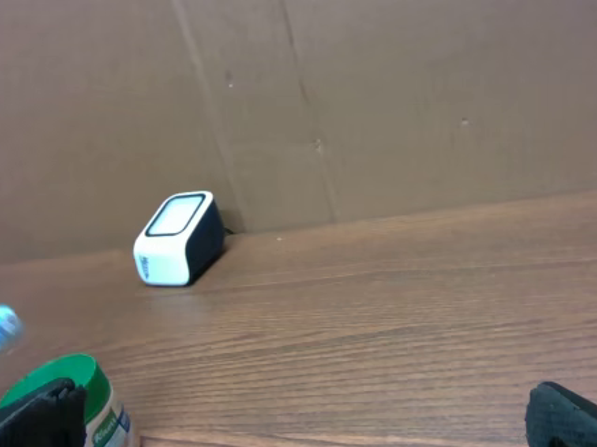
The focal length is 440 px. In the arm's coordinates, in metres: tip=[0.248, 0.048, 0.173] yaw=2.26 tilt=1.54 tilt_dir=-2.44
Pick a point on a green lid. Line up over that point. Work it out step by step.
Green lid: pixel (77, 365)
Where the gripper would land: below the picture
Error right in the picture ≈ -0.203 m
Error up in the picture ≈ 0.171 m
Picture right, in the arm's axes = (cos(yaw), sin(yaw)) = (cos(2.26), sin(2.26)) = (-0.636, 0.772)
Picture up, in the arm's axes = (-sin(yaw), cos(yaw)) = (-0.772, -0.636)
Move = error right × picture right + error up × picture up = -0.203 × (-0.636, 0.772) + 0.171 × (-0.772, -0.636) = (-0.003, -0.265) m
Target = tip + move = (0.248, 0.048) + (-0.003, -0.265) = (0.245, -0.217) m
Length of the move = √((-0.003)² + (-0.265)²) = 0.265 m
Lined up to begin with (within 0.02 m)? 0.265 ≥ 0.02, so no
